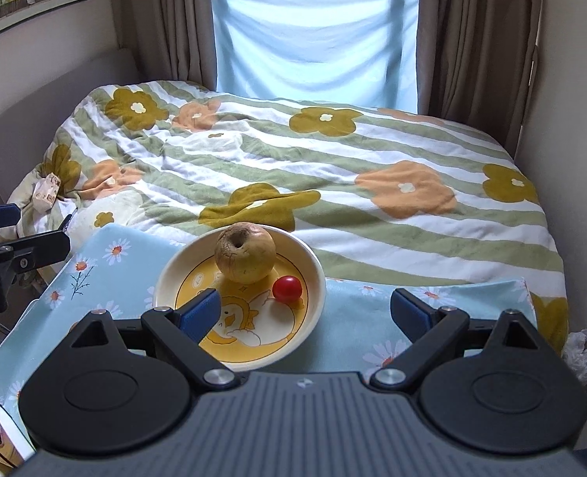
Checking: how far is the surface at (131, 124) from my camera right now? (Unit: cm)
Approx. 103.8 centimeters.

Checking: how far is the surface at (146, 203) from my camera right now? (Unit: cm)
Approx. 79.2 centimeters.

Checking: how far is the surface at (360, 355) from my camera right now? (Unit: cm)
Approx. 28.5 centimeters.

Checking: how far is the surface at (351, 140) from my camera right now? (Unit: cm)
Approx. 93.5 centimeters.

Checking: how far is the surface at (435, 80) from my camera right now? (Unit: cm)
Approx. 109.2 centimeters.

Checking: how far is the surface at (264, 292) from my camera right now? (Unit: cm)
Approx. 34.1 centimeters.

